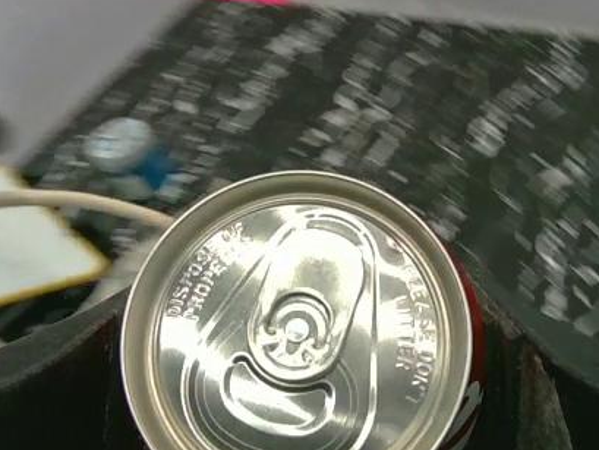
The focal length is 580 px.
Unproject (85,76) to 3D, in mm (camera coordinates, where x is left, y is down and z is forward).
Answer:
(307, -214, 851)

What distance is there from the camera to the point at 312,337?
0.286 feet

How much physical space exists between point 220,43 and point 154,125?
0.171 meters

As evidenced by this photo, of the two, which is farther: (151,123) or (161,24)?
(161,24)

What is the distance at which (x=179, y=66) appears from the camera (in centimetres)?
83.0

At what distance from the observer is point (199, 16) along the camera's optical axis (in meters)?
0.905

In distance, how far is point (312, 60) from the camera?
0.741m

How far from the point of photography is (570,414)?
75 mm

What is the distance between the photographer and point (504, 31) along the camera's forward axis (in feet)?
2.169

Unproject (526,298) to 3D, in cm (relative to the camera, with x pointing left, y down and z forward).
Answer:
(-18.2, 5.9, 44.8)

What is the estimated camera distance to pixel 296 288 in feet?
0.296

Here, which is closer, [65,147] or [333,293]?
[333,293]

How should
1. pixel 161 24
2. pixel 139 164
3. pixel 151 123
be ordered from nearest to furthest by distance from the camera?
pixel 139 164, pixel 151 123, pixel 161 24

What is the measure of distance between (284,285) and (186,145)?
0.641 meters

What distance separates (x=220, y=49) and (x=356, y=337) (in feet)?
2.611

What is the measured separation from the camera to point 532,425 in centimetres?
9.0

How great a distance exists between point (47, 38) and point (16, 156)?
16.3 cm

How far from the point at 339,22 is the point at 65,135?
0.403 meters

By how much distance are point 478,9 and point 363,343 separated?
27.34 inches

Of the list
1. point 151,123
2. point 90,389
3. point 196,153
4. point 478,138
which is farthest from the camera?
point 151,123

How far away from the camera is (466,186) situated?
53.7 centimetres

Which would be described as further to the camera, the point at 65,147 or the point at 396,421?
the point at 65,147

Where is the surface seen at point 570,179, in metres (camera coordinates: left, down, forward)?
(-0.246, -0.041, 0.504)
